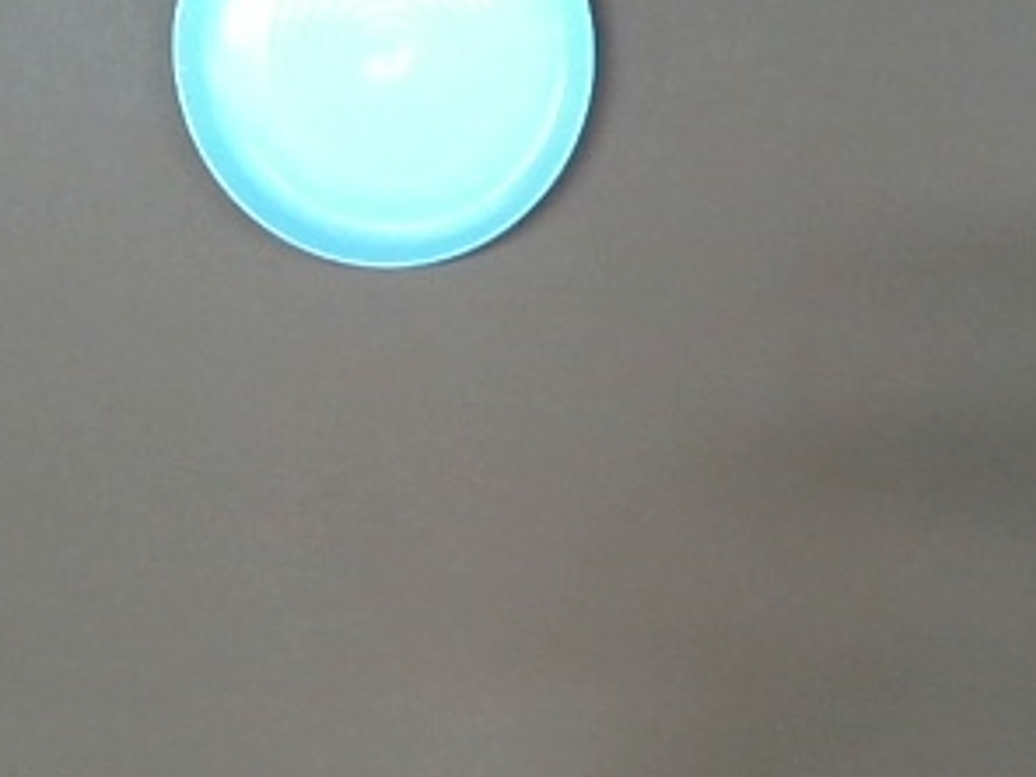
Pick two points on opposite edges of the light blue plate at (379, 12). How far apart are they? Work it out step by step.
Actual size: about 18.3 cm
Edge pixels: (176, 52), (593, 52)
Apparent size = 593 - 176 = 417 px
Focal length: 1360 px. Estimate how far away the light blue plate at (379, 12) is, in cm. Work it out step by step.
Depth = focal length * actual size / apparent size = 1360 * 18.3 / 417 = 59.7 cm
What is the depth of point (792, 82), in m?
0.599
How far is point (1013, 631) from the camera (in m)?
0.645
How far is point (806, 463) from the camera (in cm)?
63.4
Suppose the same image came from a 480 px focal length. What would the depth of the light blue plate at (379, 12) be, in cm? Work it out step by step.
Depth = focal length * actual size / apparent size = 480 * 18.3 / 417 = 21.1 cm
